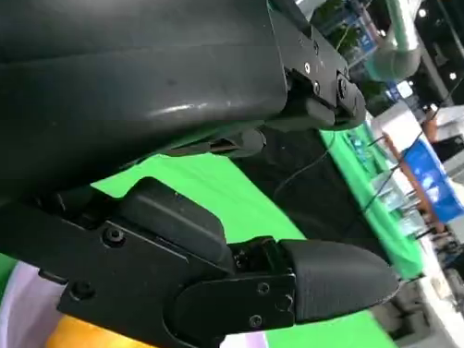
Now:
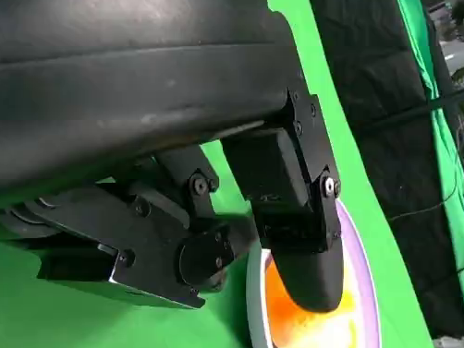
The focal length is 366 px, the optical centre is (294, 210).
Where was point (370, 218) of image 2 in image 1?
[237, 200]
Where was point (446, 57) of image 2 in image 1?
out of view
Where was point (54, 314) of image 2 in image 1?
out of view
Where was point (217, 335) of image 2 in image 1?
out of view
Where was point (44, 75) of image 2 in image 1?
on the gripper
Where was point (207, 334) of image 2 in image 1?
out of view
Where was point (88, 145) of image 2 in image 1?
on the gripper
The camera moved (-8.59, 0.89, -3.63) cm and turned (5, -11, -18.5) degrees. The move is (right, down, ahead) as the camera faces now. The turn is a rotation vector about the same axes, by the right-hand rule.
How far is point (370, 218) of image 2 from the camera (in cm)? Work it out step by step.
Same point in image 1: (237, 200)
Lens distortion: small
Without the rotation = (237, 200) rotated by (-5, 11, 18.5) degrees = (308, 225)
Shift in x = 308 - 370 = -62 px
Pixels from centre = 308 - 294 = 14 px
Depth = (focal length * move right - pixels from centre * move ahead) / shift = (366 * (-8.59) - 14 * (-3.63)) / (-62) = (-3143.94 - (-50.82)) / (-62) = -3093.12 / (-62) = 49.9 cm
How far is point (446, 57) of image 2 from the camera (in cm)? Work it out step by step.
Same point in image 1: out of view, so can't triangulate
Depth ≈ 147.7 cm
